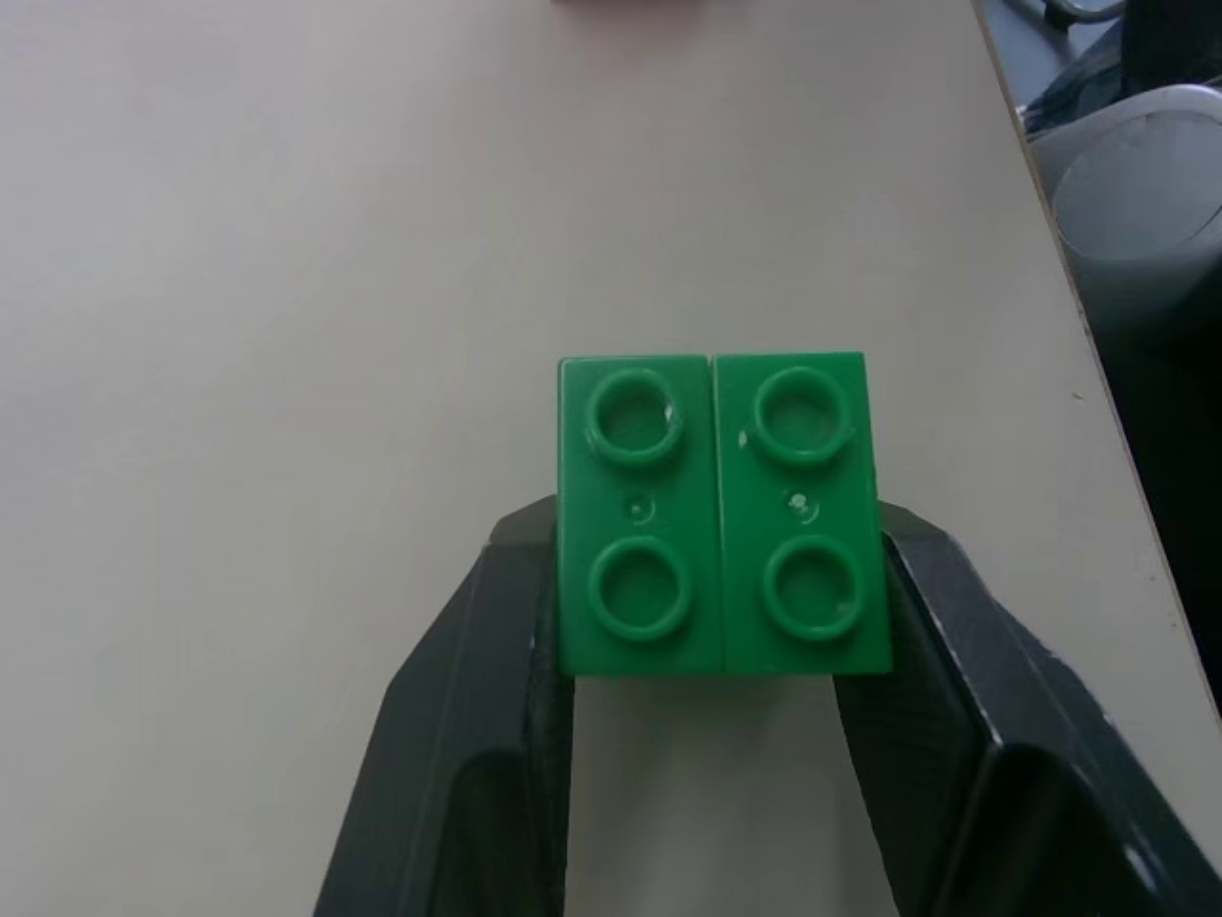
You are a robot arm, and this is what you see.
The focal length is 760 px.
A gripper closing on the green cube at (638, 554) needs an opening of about 1.7 centimeters.
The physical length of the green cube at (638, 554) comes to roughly 3.3 centimeters.
